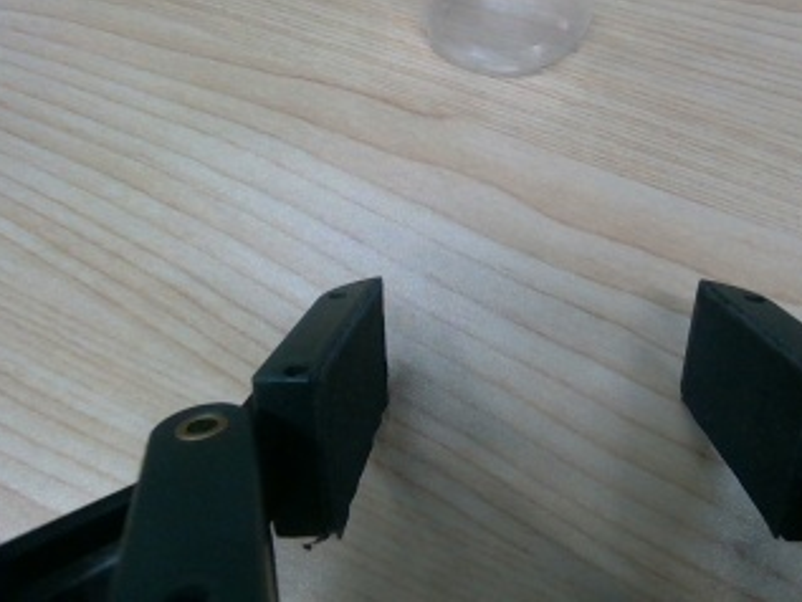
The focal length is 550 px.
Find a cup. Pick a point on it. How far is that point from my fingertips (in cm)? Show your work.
Where the fingertips would meet: pixel (525, 330), depth: about 11.2 cm
Cup: pixel (504, 26), depth: about 16.1 cm
Ahead = object depth - fingertip depth = 16.1 - 11.2 = 4.9 cm
Right of the fingertips: about -0.2 cm
Down from the fingertips: about -8.6 cm
Distance = sqrt(ahead^2 + right^2 + down^2) = sqrt(4.9^2 + (-0.2)^2 + (-8.6)^2) = 9.9 cm
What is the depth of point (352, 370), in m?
0.076
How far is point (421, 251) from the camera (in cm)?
12.4
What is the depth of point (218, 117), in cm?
14.5
